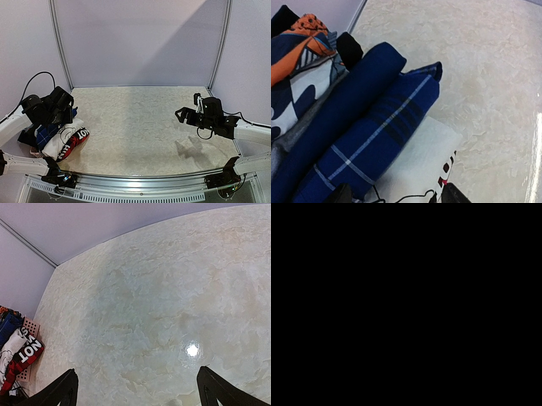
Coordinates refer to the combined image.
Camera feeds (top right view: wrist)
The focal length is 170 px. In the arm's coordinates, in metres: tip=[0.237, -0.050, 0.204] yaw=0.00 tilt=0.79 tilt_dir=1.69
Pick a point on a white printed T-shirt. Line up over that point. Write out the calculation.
White printed T-shirt: pixel (412, 172)
Spot straight below the gripper: (404, 183)
Error right in the picture ≈ 0.007 m
Error up in the picture ≈ 0.011 m
Picture right, in the arm's axes = (cos(yaw), sin(yaw)) = (cos(0.00), sin(0.00)) = (1.000, 0.000)
Picture up, in the arm's axes = (-sin(yaw), cos(yaw)) = (0.000, 1.000)
Move = error right × picture right + error up × picture up = 0.007 × (1.000, 0.000) + 0.011 × (0.000, 1.000) = (0.007, 0.011) m
Target = tip + move = (0.237, -0.050) + (0.007, 0.011) = (0.244, -0.039) m
Distance to move = √(0.007² + 0.011²) = 0.013 m
Lined up already (within 0.02 m)? 0.013 < 0.02, so yes
